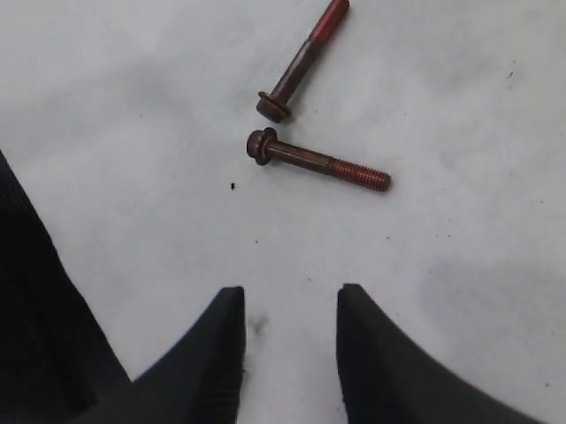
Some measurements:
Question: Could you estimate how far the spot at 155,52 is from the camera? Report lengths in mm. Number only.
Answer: 278

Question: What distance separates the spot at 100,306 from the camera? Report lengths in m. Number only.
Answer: 0.257

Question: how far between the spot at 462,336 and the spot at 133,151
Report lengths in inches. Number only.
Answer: 8.2

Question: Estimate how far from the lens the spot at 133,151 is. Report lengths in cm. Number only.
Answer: 26.9

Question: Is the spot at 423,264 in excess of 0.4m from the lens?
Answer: No

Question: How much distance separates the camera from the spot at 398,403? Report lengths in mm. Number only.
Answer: 66

